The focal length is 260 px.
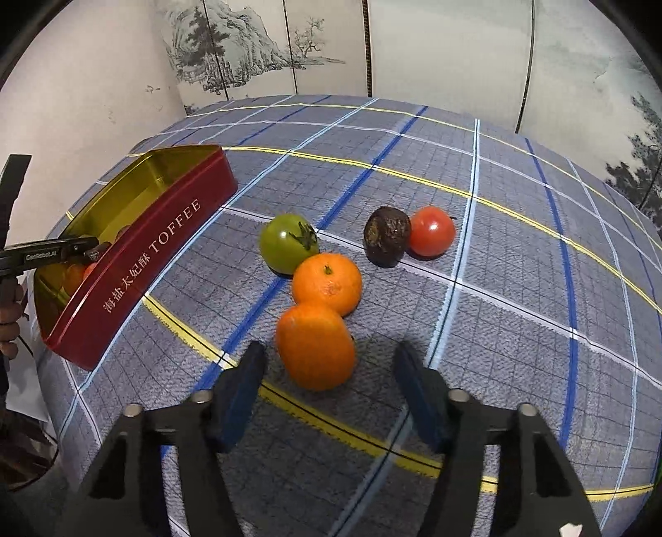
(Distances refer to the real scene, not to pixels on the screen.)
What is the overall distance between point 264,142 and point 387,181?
19.3 centimetres

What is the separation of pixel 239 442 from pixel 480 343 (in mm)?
142

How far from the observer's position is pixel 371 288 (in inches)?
6.02

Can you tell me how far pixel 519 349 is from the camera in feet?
0.385

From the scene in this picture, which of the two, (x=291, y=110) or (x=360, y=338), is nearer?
(x=360, y=338)

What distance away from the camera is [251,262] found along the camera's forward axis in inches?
6.75

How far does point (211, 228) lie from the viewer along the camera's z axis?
0.203m

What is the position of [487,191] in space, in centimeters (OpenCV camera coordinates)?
(15.8, -8.9, 20.7)

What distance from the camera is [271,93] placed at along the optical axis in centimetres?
100.8

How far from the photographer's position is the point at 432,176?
0.734ft

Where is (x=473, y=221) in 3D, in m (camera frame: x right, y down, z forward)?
(0.121, -0.049, 0.183)

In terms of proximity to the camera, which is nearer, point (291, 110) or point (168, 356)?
point (168, 356)

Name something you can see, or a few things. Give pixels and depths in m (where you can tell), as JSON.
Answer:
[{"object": "screen", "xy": [257, 54]}, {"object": "green tomato", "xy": [286, 244], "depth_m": 0.142}, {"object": "brown-black fruit", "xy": [386, 236], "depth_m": 0.143}, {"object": "tablecloth", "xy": [414, 157], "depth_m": 0.248}, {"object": "glossy red tomato", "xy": [432, 231], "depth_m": 0.145}]

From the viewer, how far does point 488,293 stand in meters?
0.142

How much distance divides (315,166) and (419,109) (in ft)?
0.977

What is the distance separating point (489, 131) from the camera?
31.5 cm

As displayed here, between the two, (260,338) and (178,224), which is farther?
(178,224)

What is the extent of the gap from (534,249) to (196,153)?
0.342 meters
